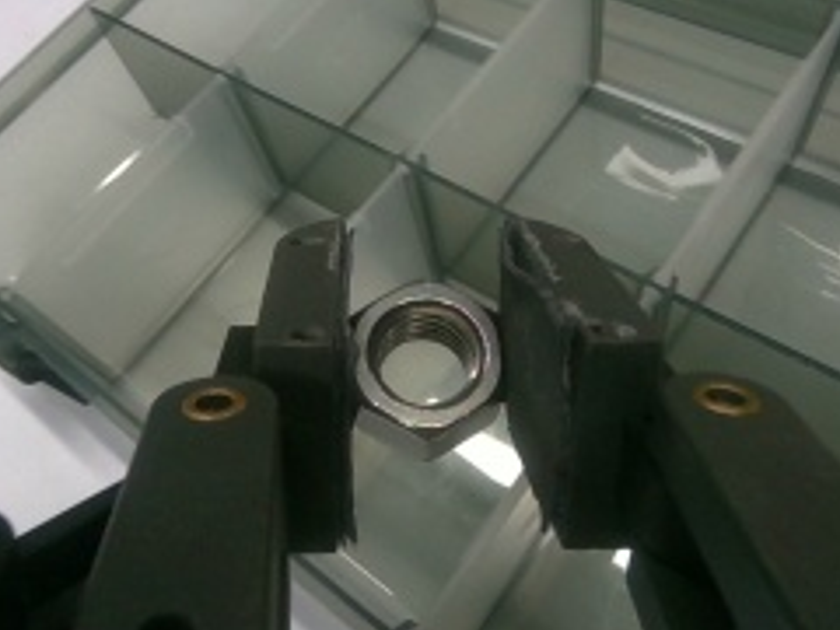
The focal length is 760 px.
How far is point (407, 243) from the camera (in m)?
0.150
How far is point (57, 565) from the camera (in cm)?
6.8
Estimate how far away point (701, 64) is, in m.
0.182
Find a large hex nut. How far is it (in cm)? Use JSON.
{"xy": [425, 313], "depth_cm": 10.1}
